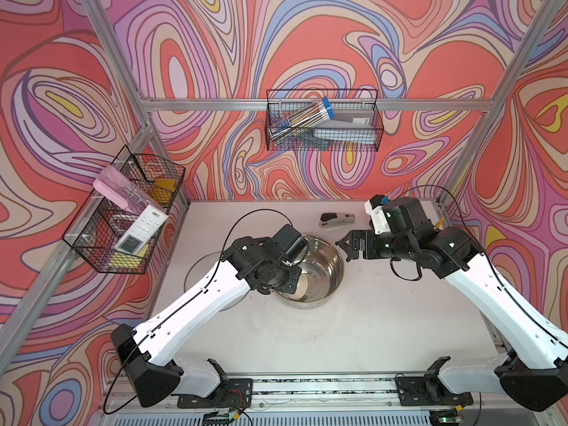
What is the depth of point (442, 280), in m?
0.477
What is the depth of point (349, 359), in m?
0.798
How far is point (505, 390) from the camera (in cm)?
45.8
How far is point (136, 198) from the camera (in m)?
0.748
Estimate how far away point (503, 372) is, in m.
0.464
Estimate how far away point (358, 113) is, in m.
0.899
